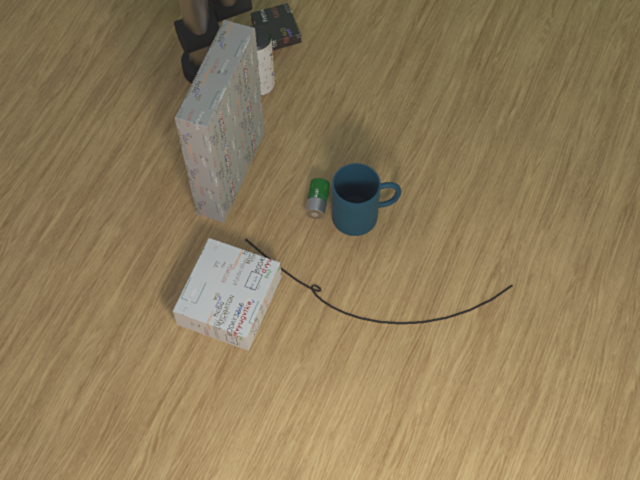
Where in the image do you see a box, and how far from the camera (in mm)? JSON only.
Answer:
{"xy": [222, 120], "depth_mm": 1471}

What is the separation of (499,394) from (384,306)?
8.81 inches

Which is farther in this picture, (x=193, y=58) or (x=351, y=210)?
(x=193, y=58)

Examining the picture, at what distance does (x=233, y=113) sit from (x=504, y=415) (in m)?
0.611

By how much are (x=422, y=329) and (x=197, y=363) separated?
1.160 ft

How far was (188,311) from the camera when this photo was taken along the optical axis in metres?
1.522

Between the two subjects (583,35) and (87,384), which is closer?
(87,384)

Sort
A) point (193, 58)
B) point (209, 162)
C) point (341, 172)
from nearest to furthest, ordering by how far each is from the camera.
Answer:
point (209, 162) → point (341, 172) → point (193, 58)

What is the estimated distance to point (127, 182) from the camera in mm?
1693

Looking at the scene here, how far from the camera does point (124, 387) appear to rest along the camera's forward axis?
1.524m

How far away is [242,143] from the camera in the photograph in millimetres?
1617

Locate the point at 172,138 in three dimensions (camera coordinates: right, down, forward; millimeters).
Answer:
(-256, -176, 1735)

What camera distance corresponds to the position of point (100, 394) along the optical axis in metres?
1.518

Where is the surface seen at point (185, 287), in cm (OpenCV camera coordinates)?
(-20.7, 7.3, 154.1)

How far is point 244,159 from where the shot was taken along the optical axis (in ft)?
5.444

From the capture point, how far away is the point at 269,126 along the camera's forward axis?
1746mm

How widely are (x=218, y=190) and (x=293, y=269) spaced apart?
0.585ft

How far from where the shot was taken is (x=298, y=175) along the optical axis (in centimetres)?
169.9
